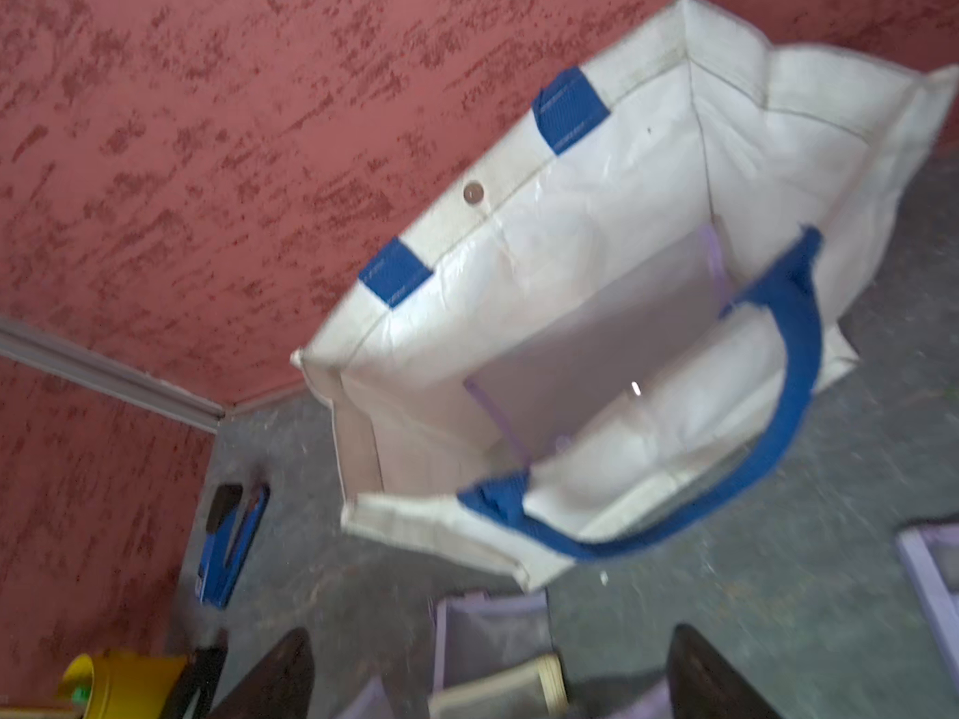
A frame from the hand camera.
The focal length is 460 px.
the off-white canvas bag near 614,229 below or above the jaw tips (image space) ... above
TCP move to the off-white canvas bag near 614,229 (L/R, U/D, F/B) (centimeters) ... right 10, then up 4, then forward 29
